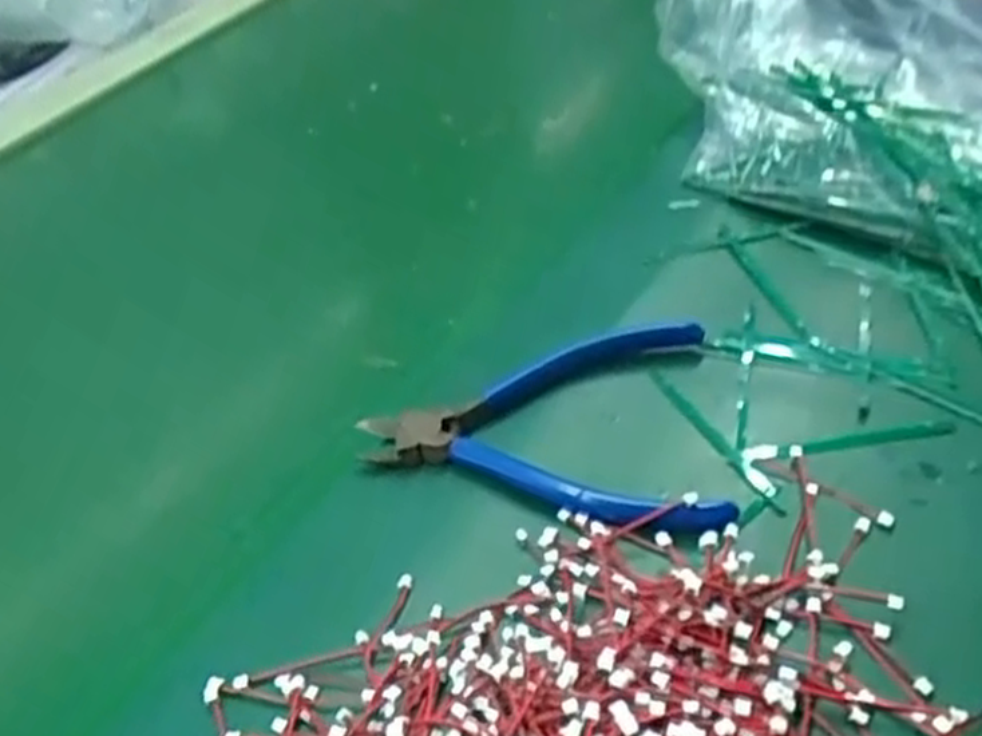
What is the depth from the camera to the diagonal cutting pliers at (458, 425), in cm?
41.0
